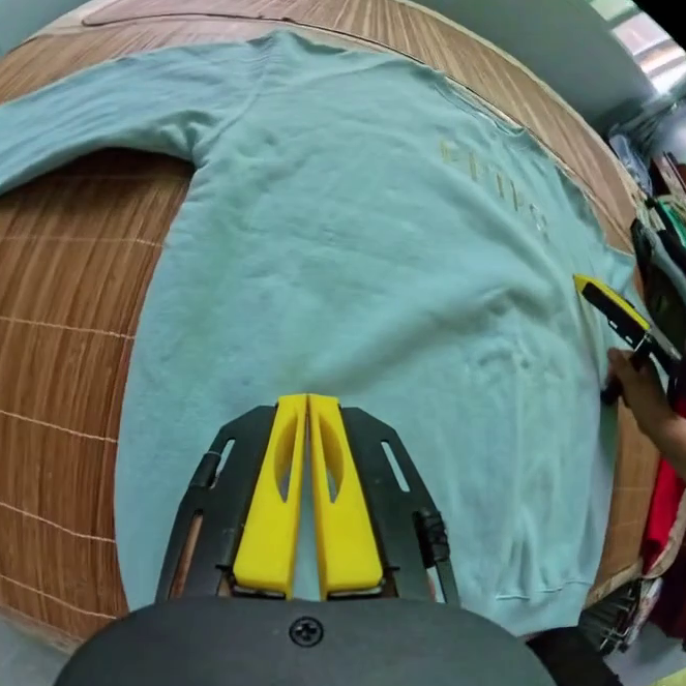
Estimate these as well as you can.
In this image, the depth of pixel [324, 163] is roughly 9.0 inches.
Along the camera's viewing axis, pixel [215, 422] is 6.1 inches out.
In this image, the depth of pixel [77, 316] is roughly 5.9 inches.
The estimated depth of pixel [475, 467] from the camera is 8.2 inches.
Pixel [549, 304] appears at a camera distance of 11.6 inches.
The range from the camera to pixel [225, 324] is 6.7 inches.
